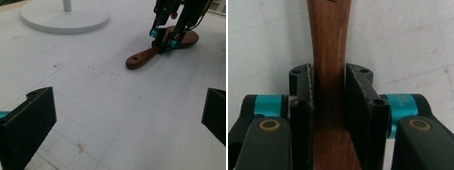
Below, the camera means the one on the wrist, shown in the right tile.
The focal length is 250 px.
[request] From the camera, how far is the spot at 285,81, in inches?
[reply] 4.2
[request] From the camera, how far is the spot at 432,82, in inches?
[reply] 4.6
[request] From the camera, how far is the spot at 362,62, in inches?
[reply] 4.4
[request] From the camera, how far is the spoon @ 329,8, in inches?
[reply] 3.3
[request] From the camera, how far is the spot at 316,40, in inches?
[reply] 3.5
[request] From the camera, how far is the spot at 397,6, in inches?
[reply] 4.3
